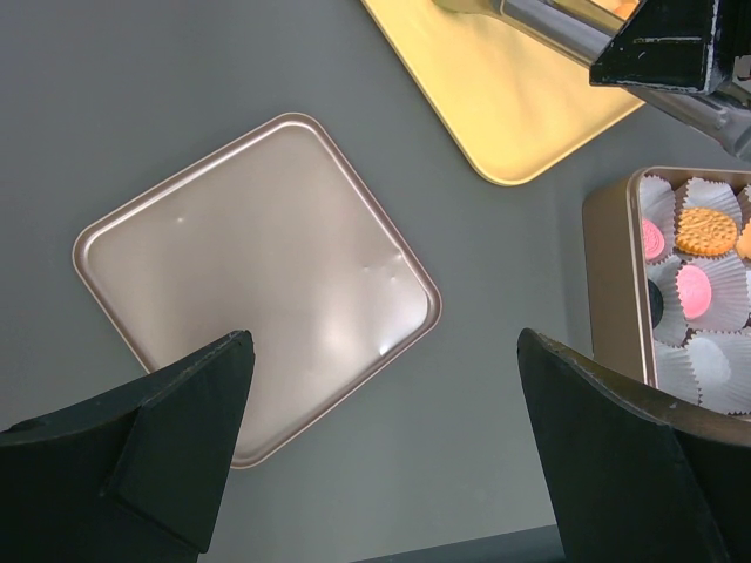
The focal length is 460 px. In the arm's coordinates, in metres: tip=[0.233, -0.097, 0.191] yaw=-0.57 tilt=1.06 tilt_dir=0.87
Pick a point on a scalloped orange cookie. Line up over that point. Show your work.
Scalloped orange cookie: at (708, 233)
Going straight down, the gripper lands at: (331, 351)
Gap right in the image ≈ 0.296 m
Gap up in the image ≈ 0.092 m
Image right, in the arm's axes = (cos(yaw), sin(yaw)) = (cos(-0.57), sin(-0.57)) = (0.842, -0.540)
Image up, in the arm's axes = (-sin(yaw), cos(yaw)) = (0.540, 0.842)
Move = gap right × image right + gap up × image up = 0.296 × (0.842, -0.540) + 0.092 × (0.540, 0.842) = (0.299, -0.082) m
New position = tip + move = (0.233, -0.097) + (0.299, -0.082) = (0.532, -0.179) m
Distance to move = √(0.299² + (-0.082)²) = 0.310 m
Lined up already (within 0.02 m)? 0.310 ≥ 0.02, so no
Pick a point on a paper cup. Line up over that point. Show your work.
Paper cup: at (676, 380)
Going straight down, the gripper lands at: (331, 351)
Gap right in the image ≈ 0.258 m
Gap up in the image ≈ -0.022 m
Image right, in the arm's axes = (cos(yaw), sin(yaw)) = (cos(-0.57), sin(-0.57)) = (0.842, -0.540)
Image up, in the arm's axes = (-sin(yaw), cos(yaw)) = (0.540, 0.842)
Move = gap right × image right + gap up × image up = 0.258 × (0.842, -0.540) + (-0.022) × (0.540, 0.842) = (0.205, -0.158) m
New position = tip + move = (0.233, -0.097) + (0.205, -0.158) = (0.438, -0.255) m
Distance to move = √(0.205² + (-0.158)²) = 0.259 m
Lined up already (within 0.02 m)? 0.259 ≥ 0.02, so no
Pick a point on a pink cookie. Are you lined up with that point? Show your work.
Pink cookie: at (695, 287)
Going straight down, the gripper lands at: (331, 351)
Gap right in the image ≈ 0.281 m
Gap up in the image ≈ 0.048 m
Image right, in the arm's axes = (cos(yaw), sin(yaw)) = (cos(-0.57), sin(-0.57)) = (0.842, -0.540)
Image up, in the arm's axes = (-sin(yaw), cos(yaw)) = (0.540, 0.842)
Move = gap right × image right + gap up × image up = 0.281 × (0.842, -0.540) + 0.048 × (0.540, 0.842) = (0.263, -0.111) m
New position = tip + move = (0.233, -0.097) + (0.263, -0.111) = (0.496, -0.208) m
Distance to move = √(0.263² + (-0.111)²) = 0.285 m
Lined up (within 0.02 m)? 0.285 ≥ 0.02, so no
